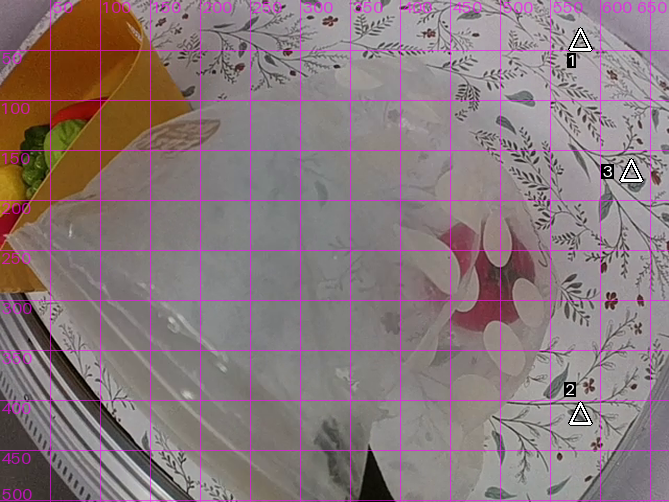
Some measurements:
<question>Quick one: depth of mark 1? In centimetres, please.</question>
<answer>Looks like 29.8 cm.</answer>
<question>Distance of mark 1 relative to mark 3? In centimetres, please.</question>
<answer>Close to 16.9 cm.</answer>
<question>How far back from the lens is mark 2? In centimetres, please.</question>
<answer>24.1 cm from the camera.</answer>
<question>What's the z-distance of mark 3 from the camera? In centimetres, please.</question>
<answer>26.9 cm.</answer>
